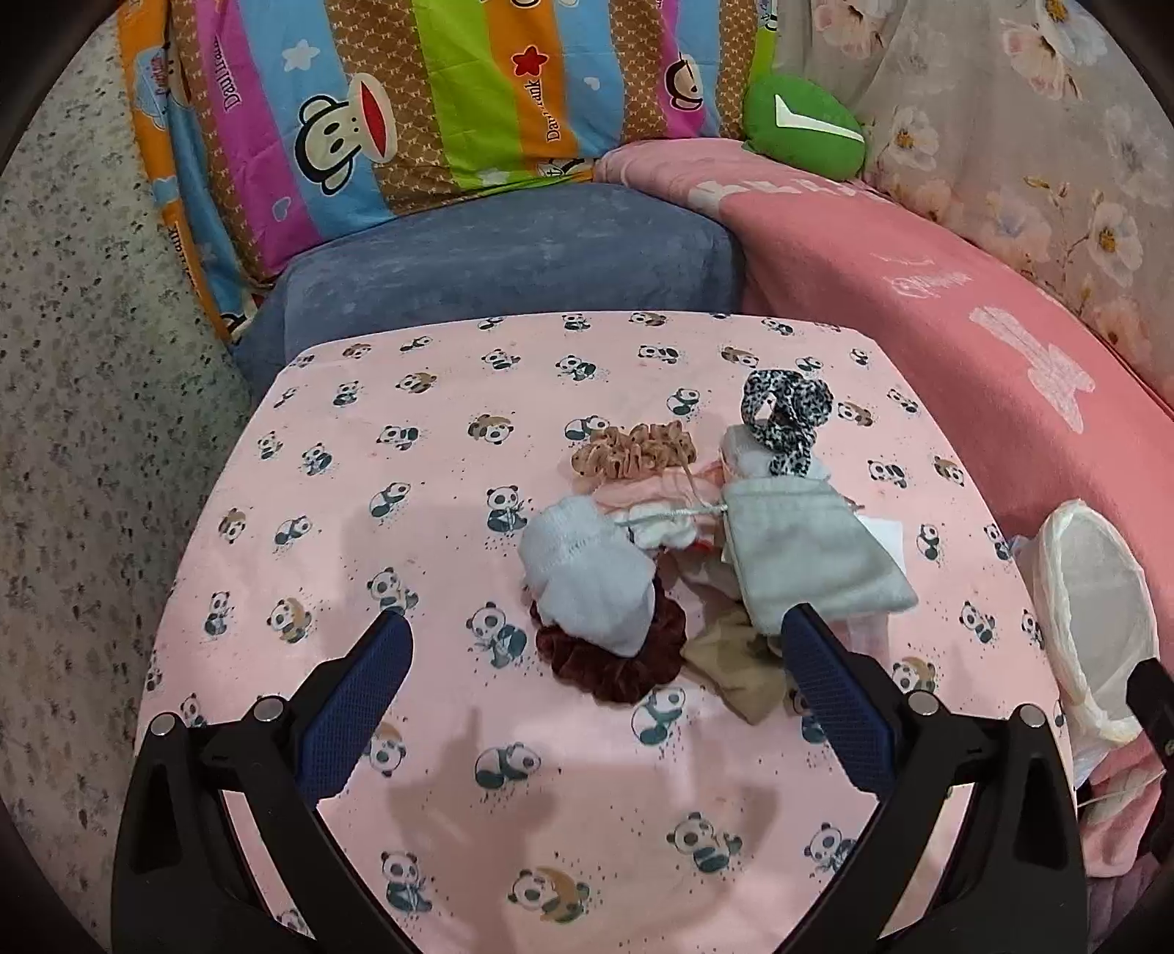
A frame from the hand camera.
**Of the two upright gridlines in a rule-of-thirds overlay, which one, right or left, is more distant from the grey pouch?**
Left.

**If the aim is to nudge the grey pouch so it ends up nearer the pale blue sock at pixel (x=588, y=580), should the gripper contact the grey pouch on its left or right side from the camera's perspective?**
Right.

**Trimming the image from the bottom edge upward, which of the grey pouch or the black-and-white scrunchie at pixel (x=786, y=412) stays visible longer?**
The black-and-white scrunchie.

